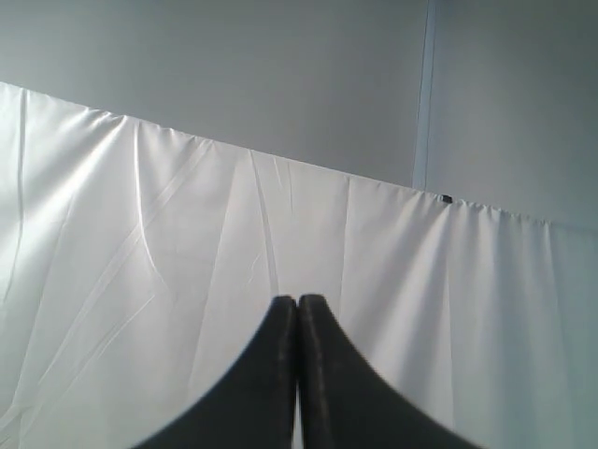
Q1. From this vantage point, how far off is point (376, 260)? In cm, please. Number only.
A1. 104.9

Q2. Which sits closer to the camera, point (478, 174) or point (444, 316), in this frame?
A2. point (444, 316)

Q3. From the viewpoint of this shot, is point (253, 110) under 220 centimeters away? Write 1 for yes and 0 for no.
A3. 1

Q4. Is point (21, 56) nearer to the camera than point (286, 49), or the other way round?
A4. point (21, 56)

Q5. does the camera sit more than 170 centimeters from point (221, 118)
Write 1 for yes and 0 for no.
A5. 0

